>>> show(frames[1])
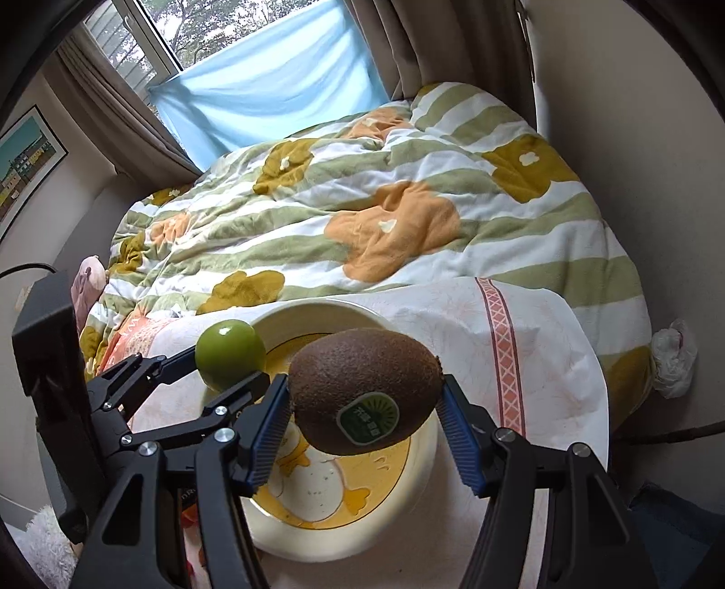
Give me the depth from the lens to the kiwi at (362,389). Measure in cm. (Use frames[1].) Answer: The kiwi at (362,389) has a depth from the camera of 8.9 cm.
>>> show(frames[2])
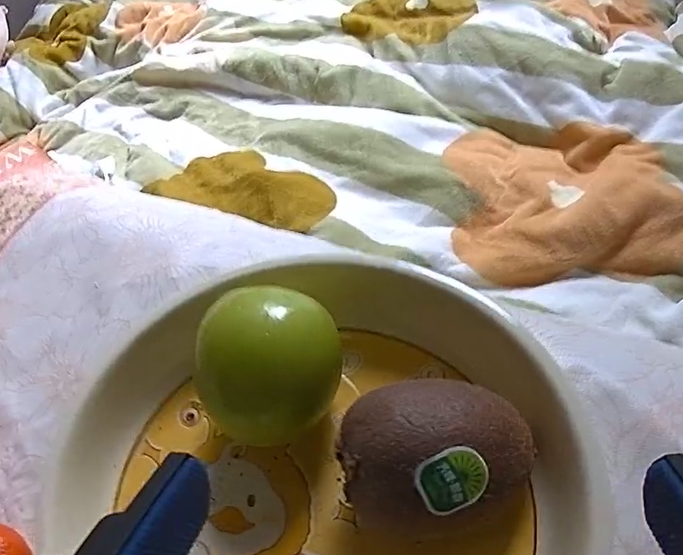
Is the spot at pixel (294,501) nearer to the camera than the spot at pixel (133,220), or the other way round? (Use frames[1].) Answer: Checking the spot at pixel (133,220) against the spot at pixel (294,501), the one with less depth is the spot at pixel (294,501).
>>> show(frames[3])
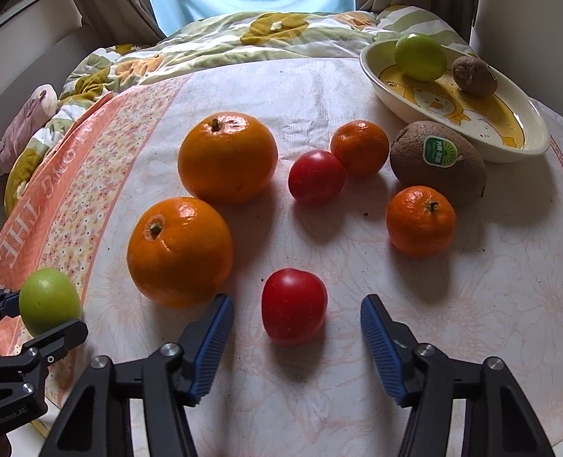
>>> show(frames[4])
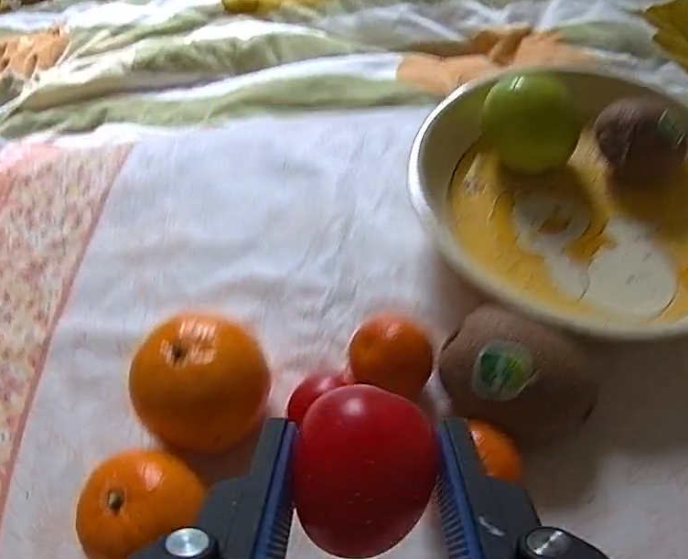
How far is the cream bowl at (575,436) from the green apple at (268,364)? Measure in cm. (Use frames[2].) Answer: Measured point to point, the cream bowl at (575,436) and the green apple at (268,364) are 10.0 cm apart.
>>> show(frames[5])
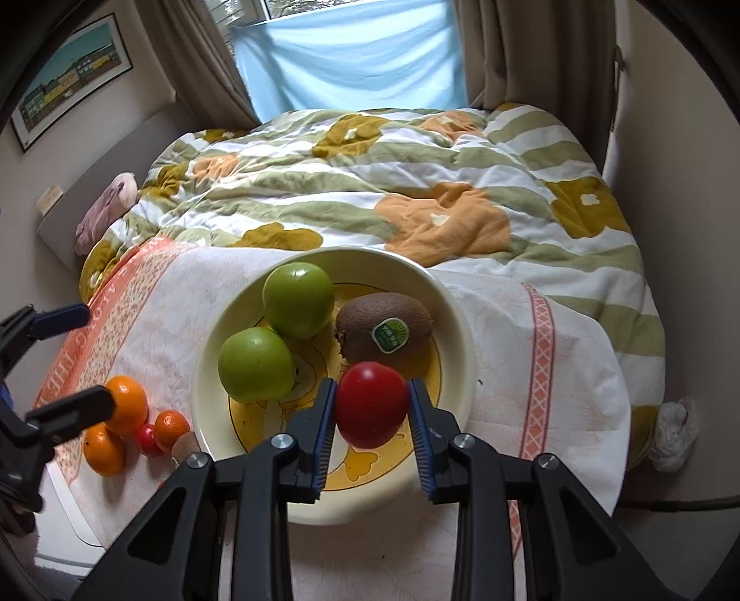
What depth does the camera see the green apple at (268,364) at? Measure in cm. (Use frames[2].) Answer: The green apple at (268,364) sits 16.6 cm from the camera.
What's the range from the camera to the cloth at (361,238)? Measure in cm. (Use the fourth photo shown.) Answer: The distance between the lens and the cloth at (361,238) is 30.0 cm.
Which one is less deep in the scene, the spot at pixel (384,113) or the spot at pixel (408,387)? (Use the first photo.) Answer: Looking at the spot at pixel (384,113) and the spot at pixel (408,387), what sits nearer the lens is the spot at pixel (408,387).
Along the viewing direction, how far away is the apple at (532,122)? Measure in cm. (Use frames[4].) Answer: Looking through the camera, the apple at (532,122) is about 27.5 cm away.
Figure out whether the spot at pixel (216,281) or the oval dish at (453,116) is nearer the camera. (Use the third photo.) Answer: Of the oval dish at (453,116) and the spot at pixel (216,281), the lower depth value goes to the spot at pixel (216,281).
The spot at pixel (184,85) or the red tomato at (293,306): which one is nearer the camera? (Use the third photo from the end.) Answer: In the comparison between the spot at pixel (184,85) and the red tomato at (293,306), the closer to the camera is the red tomato at (293,306).
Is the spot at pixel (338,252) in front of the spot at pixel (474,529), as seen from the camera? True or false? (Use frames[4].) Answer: False
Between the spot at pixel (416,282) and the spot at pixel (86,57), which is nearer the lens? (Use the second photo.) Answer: Between the spot at pixel (86,57) and the spot at pixel (416,282), the lens is nearest to the spot at pixel (416,282).
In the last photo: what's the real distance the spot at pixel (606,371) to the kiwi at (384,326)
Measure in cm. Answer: The spot at pixel (606,371) and the kiwi at (384,326) sit about 16.4 cm from each other.
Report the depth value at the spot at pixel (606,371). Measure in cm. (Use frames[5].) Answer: Measured from the camera, the spot at pixel (606,371) is 14.6 cm away.
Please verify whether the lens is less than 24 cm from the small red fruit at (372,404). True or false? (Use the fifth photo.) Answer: True
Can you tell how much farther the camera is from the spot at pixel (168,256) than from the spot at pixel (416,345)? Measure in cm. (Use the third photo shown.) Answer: From the camera, the spot at pixel (168,256) is more distant than the spot at pixel (416,345) by 3.1 cm.
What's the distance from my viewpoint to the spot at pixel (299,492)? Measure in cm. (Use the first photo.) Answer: The estimated depth of the spot at pixel (299,492) from the camera is 17.3 cm.
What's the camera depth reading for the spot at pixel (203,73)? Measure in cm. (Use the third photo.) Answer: Measured from the camera, the spot at pixel (203,73) is 27.9 cm away.
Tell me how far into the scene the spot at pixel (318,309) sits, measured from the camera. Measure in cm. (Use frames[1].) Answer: The distance between the lens and the spot at pixel (318,309) is 22.1 cm.
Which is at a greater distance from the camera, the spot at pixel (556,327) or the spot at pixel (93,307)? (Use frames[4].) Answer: Between the spot at pixel (93,307) and the spot at pixel (556,327), the one that lies farther from the camera is the spot at pixel (93,307).
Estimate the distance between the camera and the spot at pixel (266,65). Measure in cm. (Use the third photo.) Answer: The range from the camera to the spot at pixel (266,65) is 26.1 cm.
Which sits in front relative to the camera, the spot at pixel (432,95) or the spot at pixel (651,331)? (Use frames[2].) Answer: Comparing the spot at pixel (432,95) and the spot at pixel (651,331), the smaller distance from the camera belongs to the spot at pixel (651,331).
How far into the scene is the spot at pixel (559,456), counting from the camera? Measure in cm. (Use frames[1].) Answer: The depth at the spot at pixel (559,456) is 6.3 cm.
